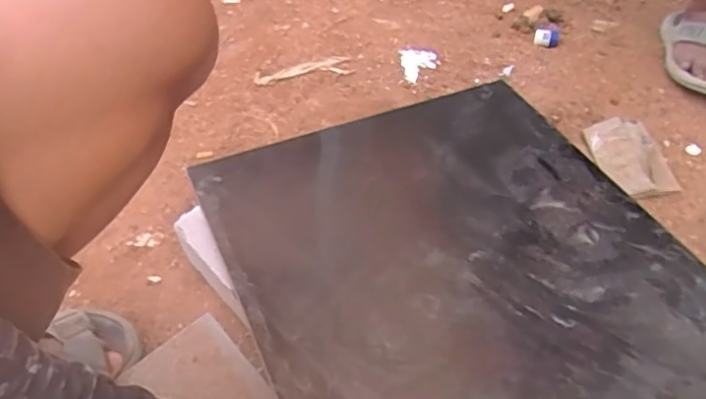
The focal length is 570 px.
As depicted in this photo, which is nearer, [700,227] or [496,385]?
[496,385]

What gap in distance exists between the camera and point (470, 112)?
0.79 m

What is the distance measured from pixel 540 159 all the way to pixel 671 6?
1.998 feet

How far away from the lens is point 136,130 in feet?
1.09

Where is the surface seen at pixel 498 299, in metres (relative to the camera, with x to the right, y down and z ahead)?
(0.148, 0.102, 0.580)

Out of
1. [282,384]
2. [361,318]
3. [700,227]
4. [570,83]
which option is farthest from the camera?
[570,83]

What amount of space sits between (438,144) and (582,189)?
0.19 m

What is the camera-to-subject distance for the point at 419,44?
1046mm

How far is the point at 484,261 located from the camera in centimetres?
61.4

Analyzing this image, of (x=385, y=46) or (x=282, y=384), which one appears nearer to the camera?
(x=282, y=384)

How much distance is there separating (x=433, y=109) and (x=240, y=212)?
0.31 m

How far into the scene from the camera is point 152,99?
332 millimetres

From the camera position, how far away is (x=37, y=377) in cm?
33.1

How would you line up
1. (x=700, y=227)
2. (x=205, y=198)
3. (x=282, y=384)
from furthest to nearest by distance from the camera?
(x=700, y=227) → (x=205, y=198) → (x=282, y=384)

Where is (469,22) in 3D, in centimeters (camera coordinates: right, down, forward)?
(22.2, -33.7, 108.8)

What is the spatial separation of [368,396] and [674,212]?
20.71 inches

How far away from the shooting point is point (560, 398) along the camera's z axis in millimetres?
508

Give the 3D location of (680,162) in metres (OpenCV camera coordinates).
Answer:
(0.482, -0.055, 0.833)

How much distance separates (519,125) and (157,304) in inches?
20.41

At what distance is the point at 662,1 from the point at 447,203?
0.76m

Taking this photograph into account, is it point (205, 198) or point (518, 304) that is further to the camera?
point (205, 198)

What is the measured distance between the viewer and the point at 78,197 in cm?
33.8

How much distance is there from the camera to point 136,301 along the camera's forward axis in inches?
27.48
